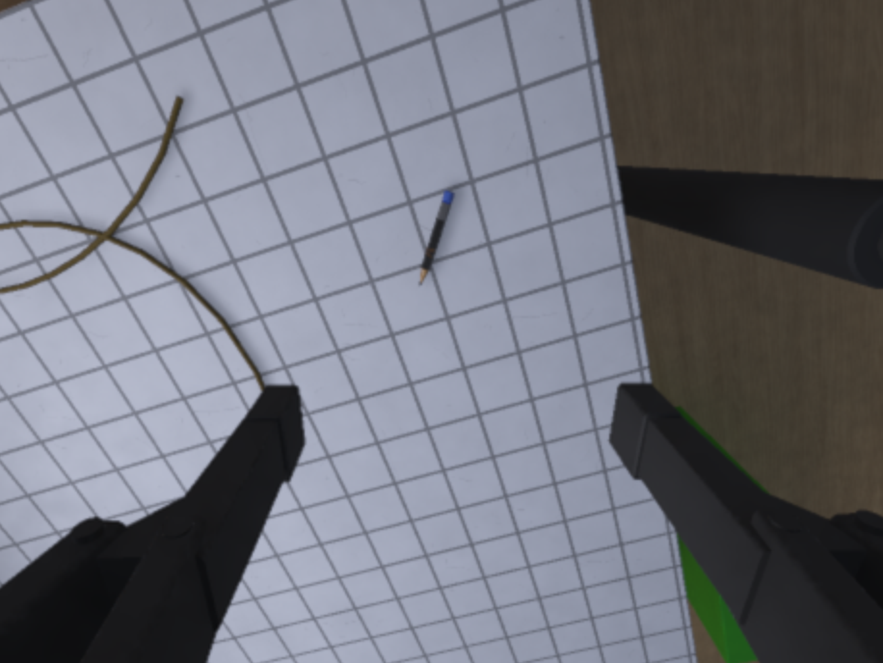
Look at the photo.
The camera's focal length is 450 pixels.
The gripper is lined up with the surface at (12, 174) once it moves 347 millimetres to the left and 56 millimetres up.
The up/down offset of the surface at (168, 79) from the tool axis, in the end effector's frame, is 125 millimetres up.
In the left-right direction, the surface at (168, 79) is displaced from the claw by 205 millimetres to the left.
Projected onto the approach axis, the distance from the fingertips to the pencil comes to 272 millimetres.
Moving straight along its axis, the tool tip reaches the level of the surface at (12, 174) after 281 millimetres.
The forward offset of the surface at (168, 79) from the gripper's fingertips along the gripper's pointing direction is 280 millimetres.
